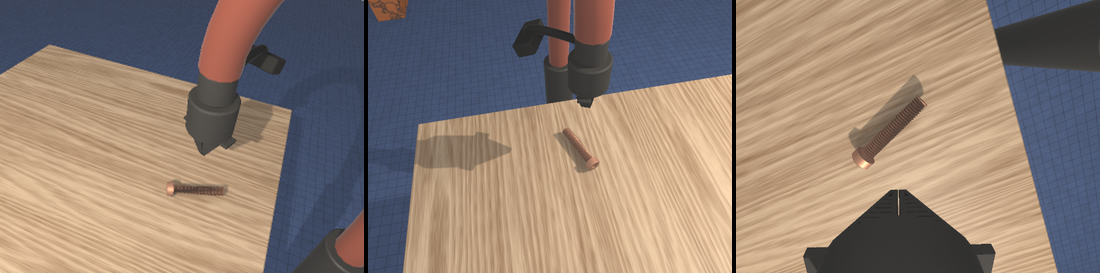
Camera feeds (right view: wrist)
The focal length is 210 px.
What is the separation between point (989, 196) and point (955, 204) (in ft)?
0.178

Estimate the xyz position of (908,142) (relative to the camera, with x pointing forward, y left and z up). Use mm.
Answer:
(300, 15, -9)

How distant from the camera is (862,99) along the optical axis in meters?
0.273

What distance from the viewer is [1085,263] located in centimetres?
158.2

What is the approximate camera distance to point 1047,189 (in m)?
1.324

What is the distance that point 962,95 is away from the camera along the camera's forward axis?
0.284 meters

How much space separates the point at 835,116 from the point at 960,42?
7.22 inches

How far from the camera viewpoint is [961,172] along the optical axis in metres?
0.325

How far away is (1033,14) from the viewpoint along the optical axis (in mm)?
983

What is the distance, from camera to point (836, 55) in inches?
9.89

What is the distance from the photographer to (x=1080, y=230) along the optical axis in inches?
57.75

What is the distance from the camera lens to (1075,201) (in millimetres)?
1373

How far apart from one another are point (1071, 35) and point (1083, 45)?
0.97 inches

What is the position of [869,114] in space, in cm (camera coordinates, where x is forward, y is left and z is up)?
(28.1, 6.8, 2.9)

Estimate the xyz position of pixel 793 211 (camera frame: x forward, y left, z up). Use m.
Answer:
(0.323, 0.206, -0.123)
